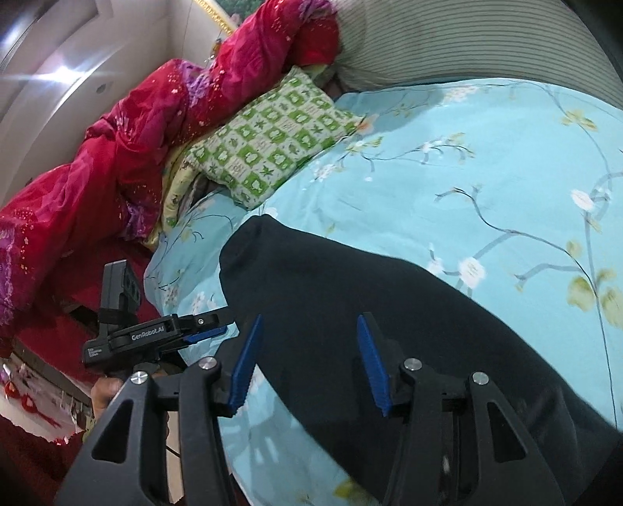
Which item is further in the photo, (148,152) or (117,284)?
(148,152)

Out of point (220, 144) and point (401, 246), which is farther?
point (220, 144)

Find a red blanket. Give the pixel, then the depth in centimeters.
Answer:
(117, 167), 35.7 centimeters

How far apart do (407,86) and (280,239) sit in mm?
480

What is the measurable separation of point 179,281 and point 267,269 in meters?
0.248

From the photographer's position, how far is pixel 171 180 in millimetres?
474

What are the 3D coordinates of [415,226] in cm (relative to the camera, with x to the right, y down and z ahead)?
(11.5, -3.3, 24.4)

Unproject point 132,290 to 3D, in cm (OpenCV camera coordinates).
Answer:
(-21.0, 4.1, 22.5)

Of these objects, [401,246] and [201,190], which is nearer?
[401,246]

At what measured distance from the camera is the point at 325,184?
15.54 inches

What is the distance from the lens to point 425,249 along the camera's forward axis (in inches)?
8.66

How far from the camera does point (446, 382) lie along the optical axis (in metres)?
0.067

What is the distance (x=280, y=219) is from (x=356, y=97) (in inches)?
17.56

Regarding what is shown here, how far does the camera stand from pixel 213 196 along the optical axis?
0.505m

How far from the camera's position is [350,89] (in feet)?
1.927

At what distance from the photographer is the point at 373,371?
0.083 meters

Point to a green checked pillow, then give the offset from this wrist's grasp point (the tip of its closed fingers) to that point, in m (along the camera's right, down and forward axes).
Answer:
(273,140), offset (-0.078, -0.279, 0.328)

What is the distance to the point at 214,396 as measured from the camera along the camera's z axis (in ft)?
0.202

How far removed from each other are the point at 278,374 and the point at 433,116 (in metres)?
0.451
